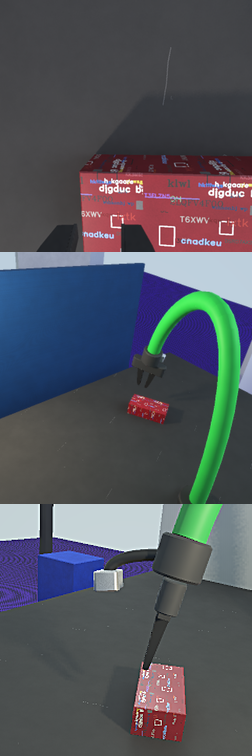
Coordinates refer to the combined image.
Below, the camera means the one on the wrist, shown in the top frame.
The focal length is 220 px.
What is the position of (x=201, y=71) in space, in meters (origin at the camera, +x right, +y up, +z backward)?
(0.053, 0.038, -0.160)

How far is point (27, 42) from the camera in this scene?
0.556 feet

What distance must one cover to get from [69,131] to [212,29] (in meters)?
0.128

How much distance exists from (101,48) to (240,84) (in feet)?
0.333

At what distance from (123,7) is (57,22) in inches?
1.97

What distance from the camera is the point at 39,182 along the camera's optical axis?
0.609 feet

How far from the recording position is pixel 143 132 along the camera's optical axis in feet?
0.558

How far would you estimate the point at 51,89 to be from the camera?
0.567 feet

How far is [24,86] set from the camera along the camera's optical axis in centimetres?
17.5

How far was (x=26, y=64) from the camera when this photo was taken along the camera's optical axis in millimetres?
172

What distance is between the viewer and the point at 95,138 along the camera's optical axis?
0.574 ft

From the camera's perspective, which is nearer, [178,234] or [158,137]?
[178,234]

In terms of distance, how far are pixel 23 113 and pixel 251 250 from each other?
0.182 metres

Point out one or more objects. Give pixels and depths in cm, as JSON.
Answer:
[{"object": "box", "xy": [184, 202], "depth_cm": 13.2}]

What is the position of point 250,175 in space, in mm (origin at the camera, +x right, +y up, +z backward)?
(69, -27, -127)

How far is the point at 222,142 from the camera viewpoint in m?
0.165
